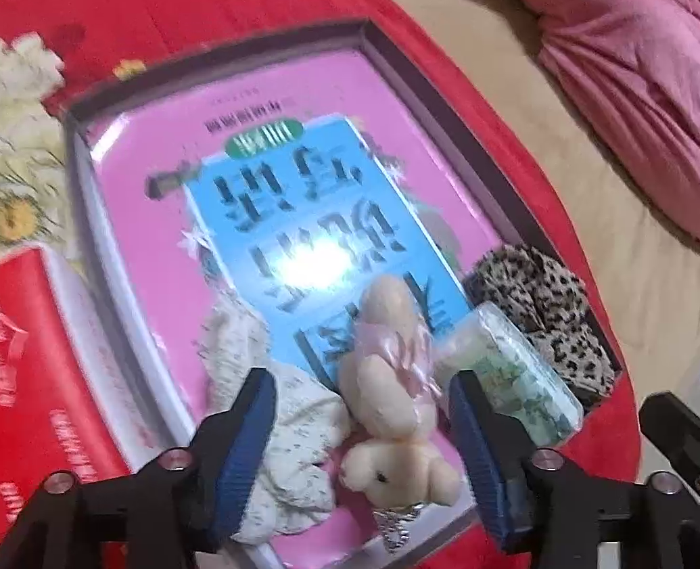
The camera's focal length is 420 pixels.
If I drew a straight line from pixel (243, 96) to pixel (215, 356), how long would it be?
[A] 18.7 cm
[B] 33.4 cm
[C] 10.5 cm
Answer: A
When you look at this photo, can you tell me which of the two, pixel (215, 356) or pixel (128, 356), is positioned farther away from the camera that took it?
[A] pixel (128, 356)
[B] pixel (215, 356)
Answer: A
i need the depth for pixel (222, 252)
[A] 21.6 cm
[B] 13.3 cm
Answer: A
Give me the depth of pixel (236, 185).
[A] 13.3 cm
[B] 23.1 cm
Answer: B
Could you figure out which of pixel (243, 96) and pixel (580, 77) is farther away?
[A] pixel (580, 77)
[B] pixel (243, 96)
Answer: A
please estimate depth for pixel (388, 44)
[A] 26.4 cm
[B] 13.2 cm
Answer: A
